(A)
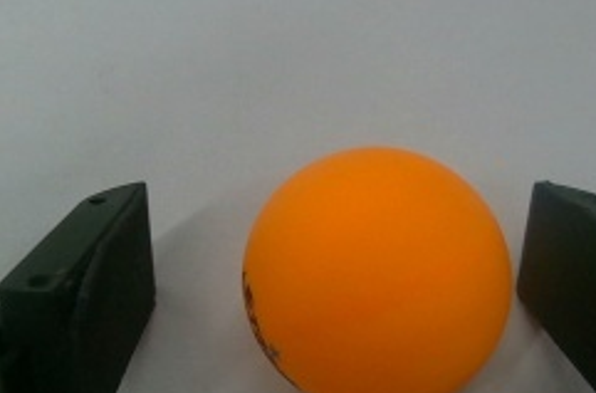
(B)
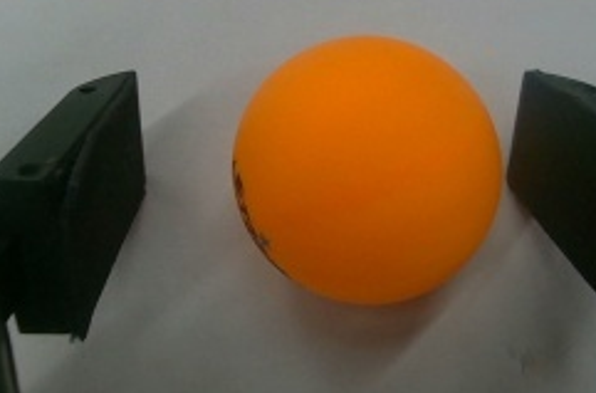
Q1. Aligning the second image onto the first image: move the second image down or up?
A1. down

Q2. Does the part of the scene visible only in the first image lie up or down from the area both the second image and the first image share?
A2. up

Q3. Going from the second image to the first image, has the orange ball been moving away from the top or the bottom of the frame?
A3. the top

